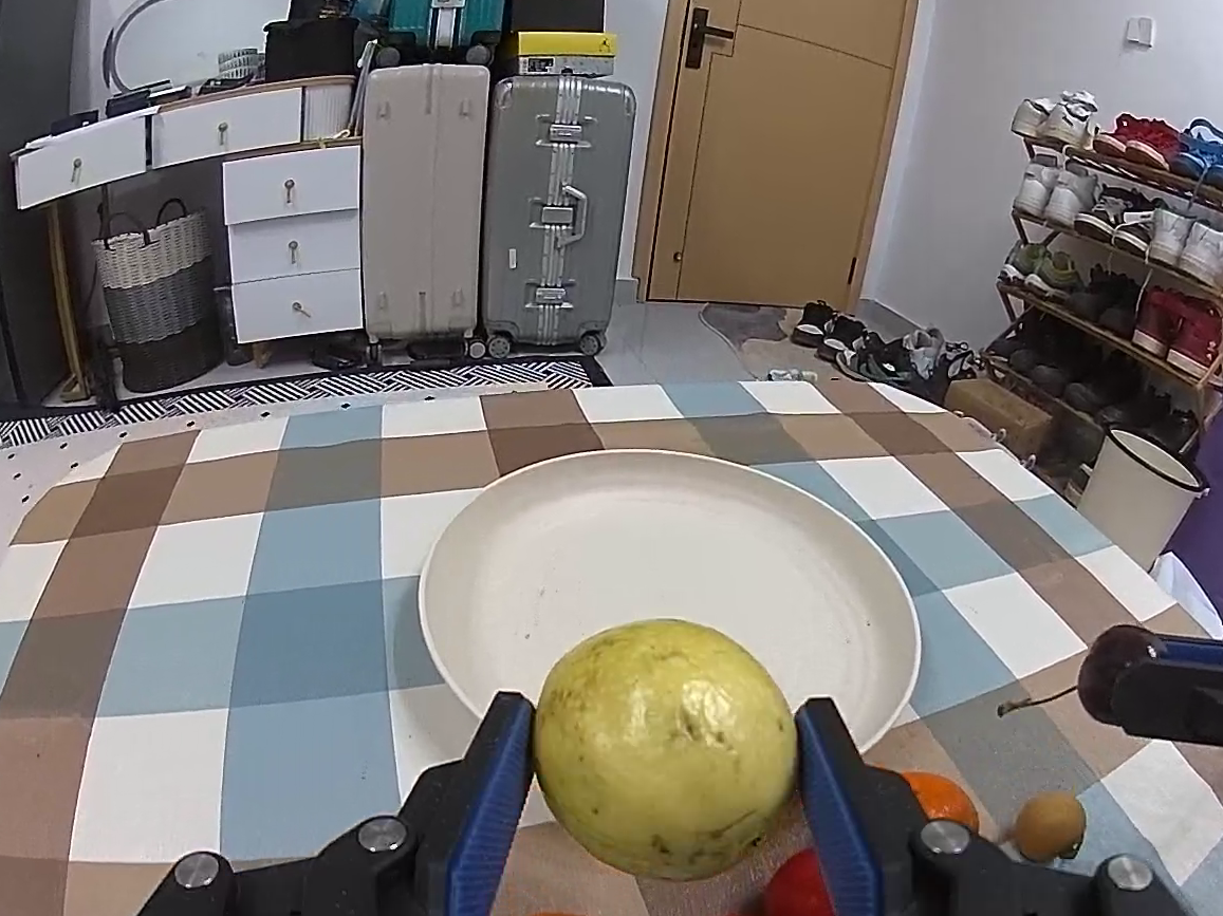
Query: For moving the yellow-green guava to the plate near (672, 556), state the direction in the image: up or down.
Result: up
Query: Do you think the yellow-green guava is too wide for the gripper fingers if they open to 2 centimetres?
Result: yes
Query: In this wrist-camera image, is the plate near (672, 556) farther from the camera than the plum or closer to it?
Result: farther
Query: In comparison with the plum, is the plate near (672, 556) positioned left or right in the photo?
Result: left
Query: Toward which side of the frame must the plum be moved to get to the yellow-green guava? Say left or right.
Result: left
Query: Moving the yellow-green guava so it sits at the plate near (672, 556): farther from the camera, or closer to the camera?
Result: farther
